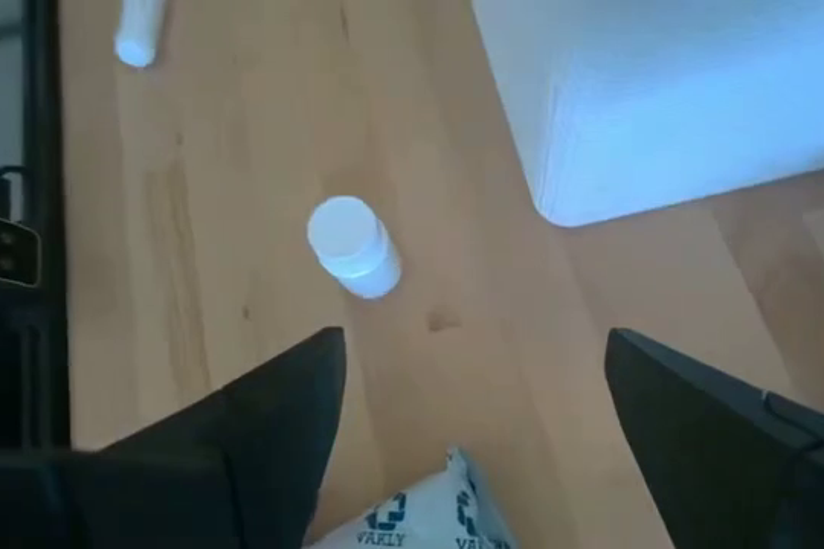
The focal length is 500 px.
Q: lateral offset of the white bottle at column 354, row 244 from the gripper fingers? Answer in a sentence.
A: With respect to the gripper tips, the lateral displacement of the white bottle at column 354, row 244 is 5.0 cm to the left.
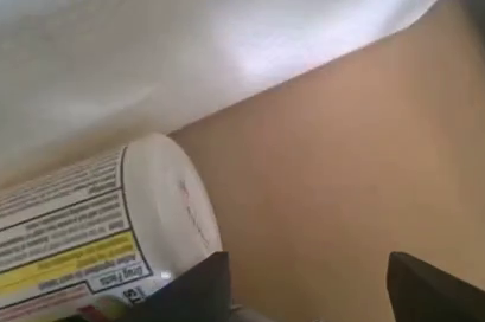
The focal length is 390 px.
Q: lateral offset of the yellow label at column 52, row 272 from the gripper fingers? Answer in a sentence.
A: With respect to the gripper tips, the lateral displacement of the yellow label at column 52, row 272 is 6.2 cm to the left.
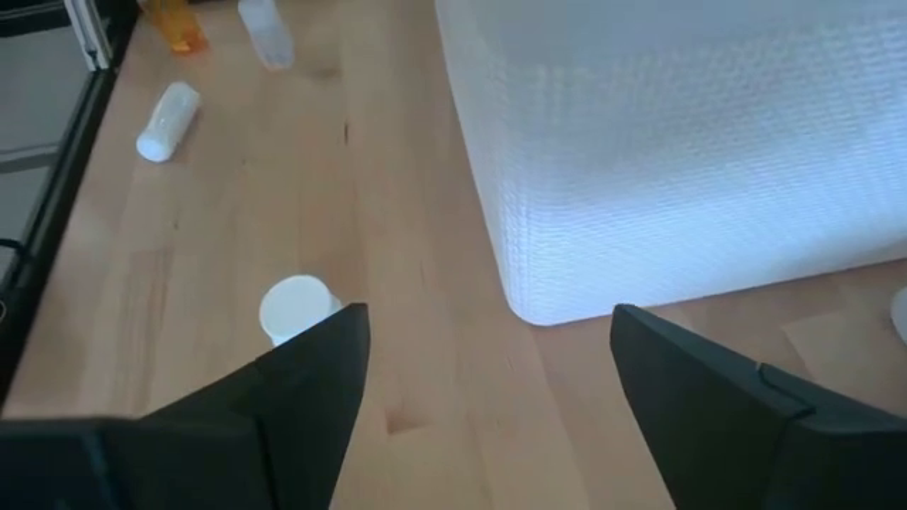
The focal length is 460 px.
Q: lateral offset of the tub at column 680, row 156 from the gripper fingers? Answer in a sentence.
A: With respect to the gripper tips, the lateral displacement of the tub at column 680, row 156 is 6.5 cm to the right.
